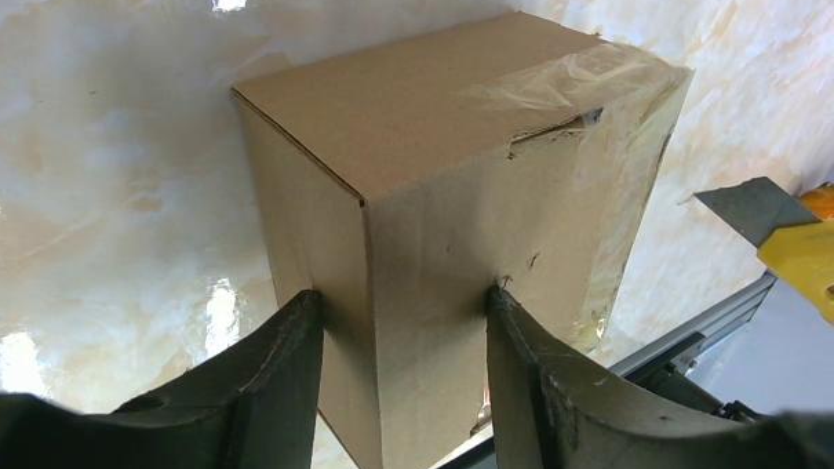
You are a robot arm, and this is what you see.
jaw tips to the yellow utility knife forward along the gripper's pointing direction:
7 mm
the box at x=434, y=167 L-R distance from jaws:
right by 6 mm
the yellow utility knife lateral offset from jaws:
right by 101 mm
